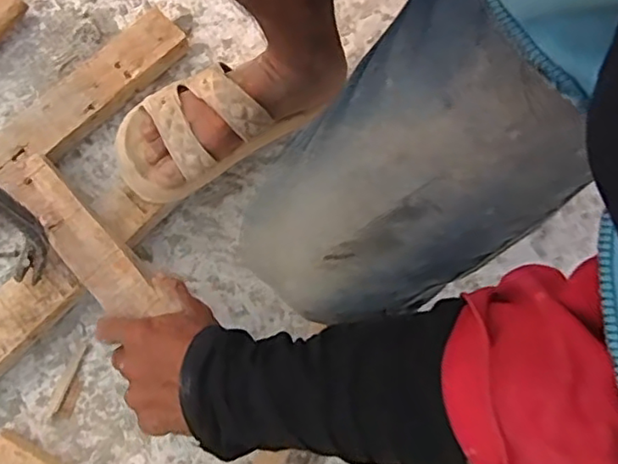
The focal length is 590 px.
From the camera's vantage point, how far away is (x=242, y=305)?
0.61 m

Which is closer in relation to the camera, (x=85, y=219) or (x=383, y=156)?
(x=383, y=156)

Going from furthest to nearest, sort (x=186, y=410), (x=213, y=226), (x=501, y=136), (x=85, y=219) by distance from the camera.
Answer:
(x=213, y=226), (x=85, y=219), (x=186, y=410), (x=501, y=136)

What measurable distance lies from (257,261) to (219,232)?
0.20 meters

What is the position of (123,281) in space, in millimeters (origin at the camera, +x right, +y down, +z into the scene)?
(-164, 42, 508)

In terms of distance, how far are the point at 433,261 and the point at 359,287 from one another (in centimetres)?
5.0

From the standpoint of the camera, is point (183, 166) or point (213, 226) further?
point (213, 226)

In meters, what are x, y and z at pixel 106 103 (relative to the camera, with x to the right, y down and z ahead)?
(-0.216, -0.137, 0.591)

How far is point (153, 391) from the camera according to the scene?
0.45m

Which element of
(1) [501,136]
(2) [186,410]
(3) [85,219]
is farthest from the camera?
(3) [85,219]

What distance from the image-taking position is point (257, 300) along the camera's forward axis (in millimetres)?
613

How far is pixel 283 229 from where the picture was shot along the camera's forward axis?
419 millimetres

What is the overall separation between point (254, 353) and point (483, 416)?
0.15 m

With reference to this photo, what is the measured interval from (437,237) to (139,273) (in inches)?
9.93

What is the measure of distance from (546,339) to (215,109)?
363 mm

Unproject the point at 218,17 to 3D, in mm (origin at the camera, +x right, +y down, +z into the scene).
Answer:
(-108, -254, 669)

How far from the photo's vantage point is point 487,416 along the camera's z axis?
1.032 feet

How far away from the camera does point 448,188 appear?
1.300 ft

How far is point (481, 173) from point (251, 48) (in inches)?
14.50

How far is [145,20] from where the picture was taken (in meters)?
0.61

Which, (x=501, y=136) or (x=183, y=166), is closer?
(x=501, y=136)

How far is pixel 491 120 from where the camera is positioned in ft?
1.29

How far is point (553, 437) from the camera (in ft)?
0.98
